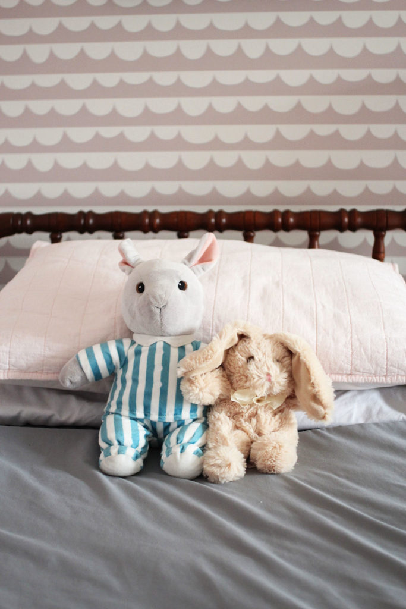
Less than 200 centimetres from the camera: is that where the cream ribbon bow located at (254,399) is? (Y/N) Y.
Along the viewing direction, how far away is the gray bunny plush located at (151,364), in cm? Approximately 109.0 centimetres.
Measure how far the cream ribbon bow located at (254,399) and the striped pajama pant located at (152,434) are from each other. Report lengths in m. Approximately 0.150 metres.
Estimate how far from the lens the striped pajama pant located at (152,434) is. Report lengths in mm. Approximately 1078 millimetres.
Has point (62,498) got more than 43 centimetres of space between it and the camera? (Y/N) Y.
